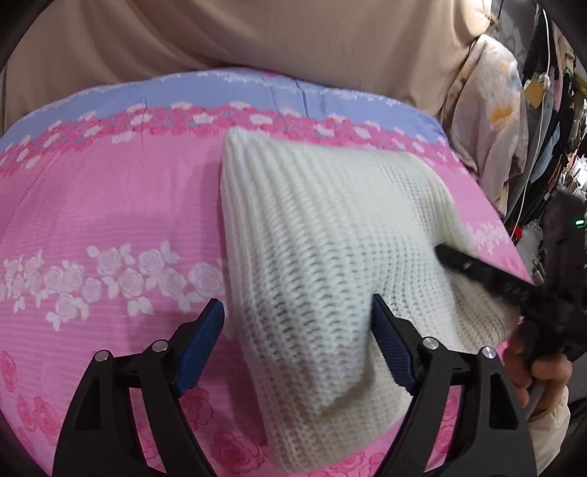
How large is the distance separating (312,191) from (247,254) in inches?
2.09

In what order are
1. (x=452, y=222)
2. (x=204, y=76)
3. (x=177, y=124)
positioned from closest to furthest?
1. (x=452, y=222)
2. (x=177, y=124)
3. (x=204, y=76)

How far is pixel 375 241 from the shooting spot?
0.121 meters

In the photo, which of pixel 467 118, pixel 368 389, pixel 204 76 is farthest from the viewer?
pixel 467 118

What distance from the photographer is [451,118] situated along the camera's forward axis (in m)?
0.553

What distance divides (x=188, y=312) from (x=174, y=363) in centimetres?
8.1

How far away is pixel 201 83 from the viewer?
35.0 cm

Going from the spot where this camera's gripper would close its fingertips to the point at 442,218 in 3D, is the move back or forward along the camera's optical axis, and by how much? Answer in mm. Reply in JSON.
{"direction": "forward", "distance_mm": 46}

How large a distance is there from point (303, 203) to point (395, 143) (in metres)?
0.404

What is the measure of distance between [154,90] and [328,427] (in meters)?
0.538

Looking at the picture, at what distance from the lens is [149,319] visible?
126 mm

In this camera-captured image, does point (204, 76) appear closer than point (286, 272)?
No

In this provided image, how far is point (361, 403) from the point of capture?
8.5 centimetres

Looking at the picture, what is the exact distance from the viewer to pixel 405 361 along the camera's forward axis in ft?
0.218

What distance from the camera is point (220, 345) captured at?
132mm

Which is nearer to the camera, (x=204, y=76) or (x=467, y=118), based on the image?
(x=204, y=76)

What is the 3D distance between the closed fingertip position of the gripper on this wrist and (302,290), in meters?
0.031

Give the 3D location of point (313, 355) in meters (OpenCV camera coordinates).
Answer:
(0.010, 0.052, 0.092)

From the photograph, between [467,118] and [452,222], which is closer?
[452,222]

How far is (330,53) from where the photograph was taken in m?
0.435

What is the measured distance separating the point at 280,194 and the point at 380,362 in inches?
4.30

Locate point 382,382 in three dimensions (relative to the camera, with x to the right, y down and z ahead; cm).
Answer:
(4.6, 7.2, 9.1)

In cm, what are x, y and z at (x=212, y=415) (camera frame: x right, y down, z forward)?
(-5.0, 10.9, 10.2)

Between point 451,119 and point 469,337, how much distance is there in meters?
0.769

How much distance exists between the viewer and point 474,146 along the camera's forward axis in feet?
1.647

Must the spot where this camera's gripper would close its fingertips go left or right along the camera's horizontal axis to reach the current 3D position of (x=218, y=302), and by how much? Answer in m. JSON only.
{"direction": "left", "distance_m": 0.037}

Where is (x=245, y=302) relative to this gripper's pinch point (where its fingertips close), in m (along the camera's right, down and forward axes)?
(-0.024, -0.002, -0.016)
